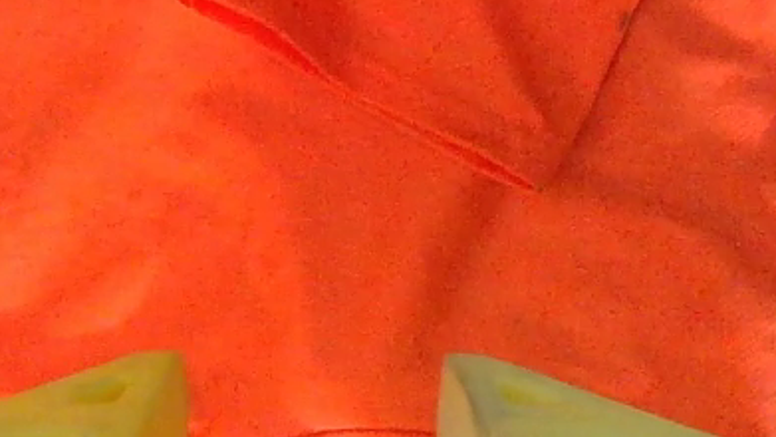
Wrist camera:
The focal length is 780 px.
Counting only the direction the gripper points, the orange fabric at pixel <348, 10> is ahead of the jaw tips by 18.5cm.
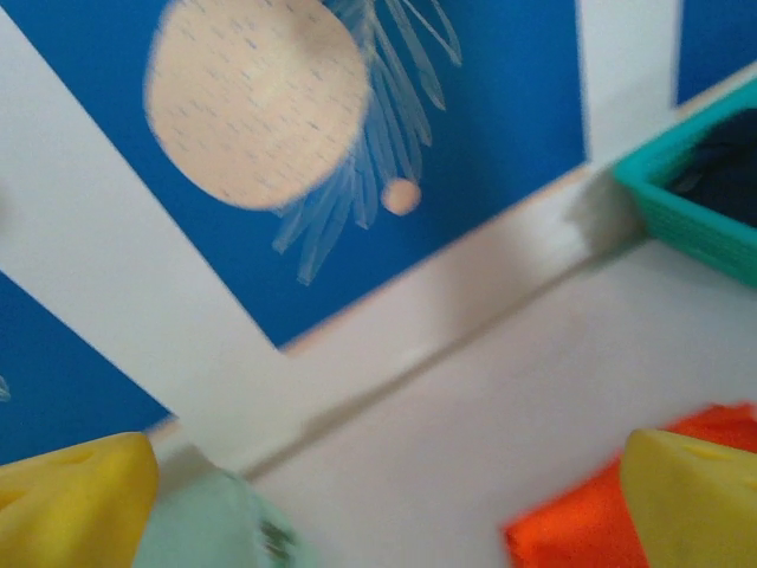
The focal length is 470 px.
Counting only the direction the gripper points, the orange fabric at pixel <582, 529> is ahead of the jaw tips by 17.9cm.
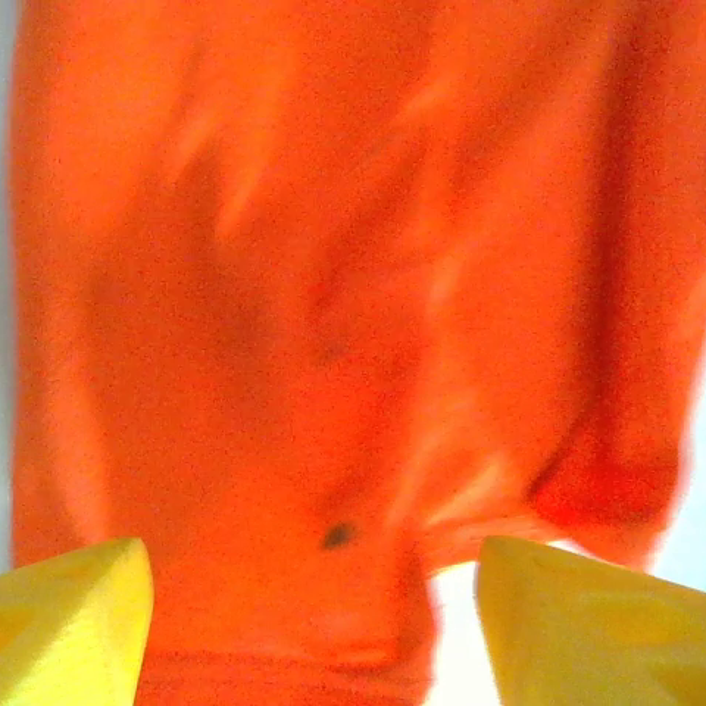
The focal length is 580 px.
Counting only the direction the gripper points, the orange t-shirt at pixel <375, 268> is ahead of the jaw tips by 7.6cm.
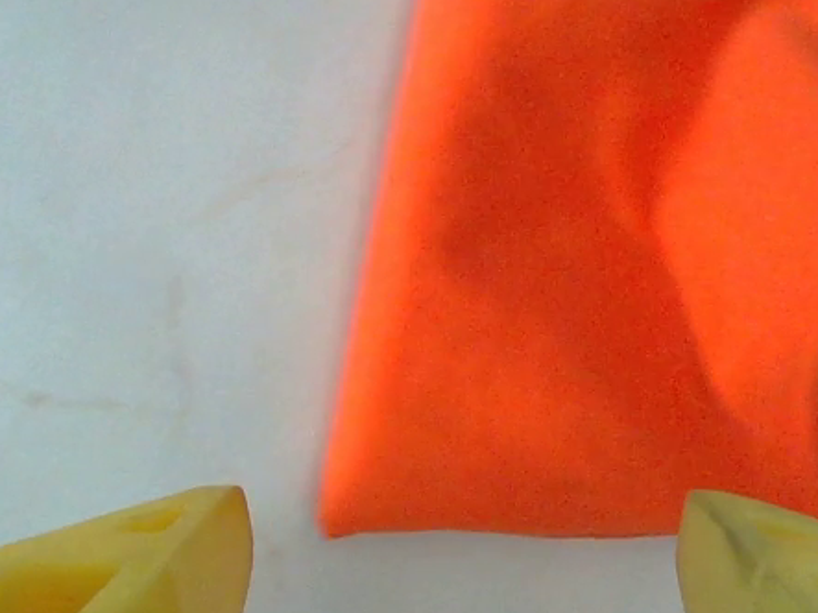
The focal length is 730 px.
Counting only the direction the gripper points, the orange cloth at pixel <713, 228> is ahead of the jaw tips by 16.1cm.
